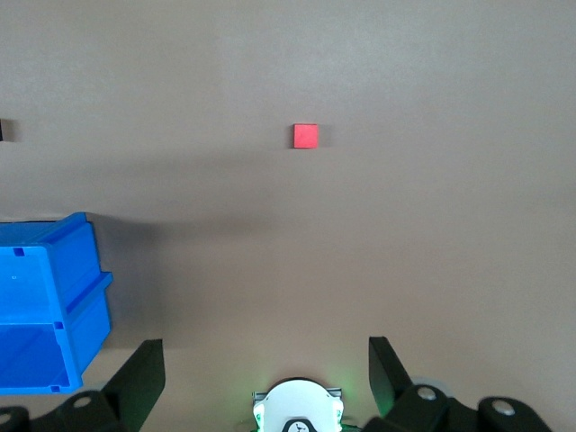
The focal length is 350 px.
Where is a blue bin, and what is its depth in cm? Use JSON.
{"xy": [55, 319], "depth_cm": 48.9}
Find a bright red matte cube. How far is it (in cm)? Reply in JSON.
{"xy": [304, 132], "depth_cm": 53.1}
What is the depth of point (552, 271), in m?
0.639
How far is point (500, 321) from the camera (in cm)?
67.3
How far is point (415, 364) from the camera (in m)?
0.704
